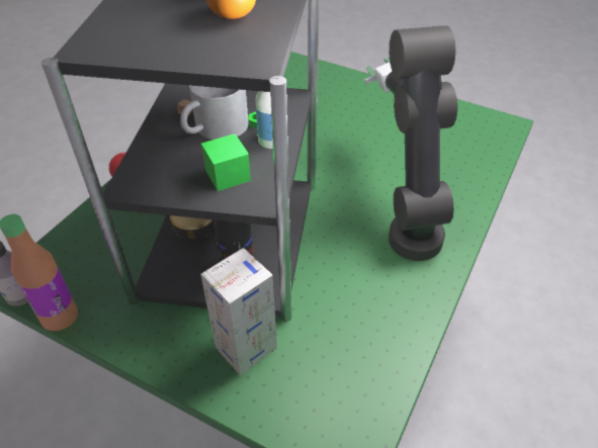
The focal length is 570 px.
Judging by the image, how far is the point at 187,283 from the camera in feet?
3.326

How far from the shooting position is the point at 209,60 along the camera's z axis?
67.5cm

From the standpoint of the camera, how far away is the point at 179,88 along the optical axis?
1037 mm

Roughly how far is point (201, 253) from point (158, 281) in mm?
94

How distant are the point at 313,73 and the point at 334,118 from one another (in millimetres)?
385

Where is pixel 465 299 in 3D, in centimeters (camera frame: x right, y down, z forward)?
(60.3, 27.4, 204.7)

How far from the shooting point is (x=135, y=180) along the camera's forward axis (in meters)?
0.865

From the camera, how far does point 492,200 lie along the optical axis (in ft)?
3.866

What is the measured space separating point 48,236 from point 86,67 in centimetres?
54.4

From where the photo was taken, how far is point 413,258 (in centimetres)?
105.8

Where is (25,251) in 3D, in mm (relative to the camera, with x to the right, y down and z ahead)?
(-398, 40, 849)

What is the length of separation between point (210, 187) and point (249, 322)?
206 mm

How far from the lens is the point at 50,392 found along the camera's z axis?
1.818 meters

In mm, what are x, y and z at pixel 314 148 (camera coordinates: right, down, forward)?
(30, -149, 1121)

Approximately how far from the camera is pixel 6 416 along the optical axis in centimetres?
176.8

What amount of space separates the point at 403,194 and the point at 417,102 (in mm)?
161

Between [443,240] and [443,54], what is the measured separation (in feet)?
1.131

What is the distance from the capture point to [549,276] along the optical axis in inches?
83.35
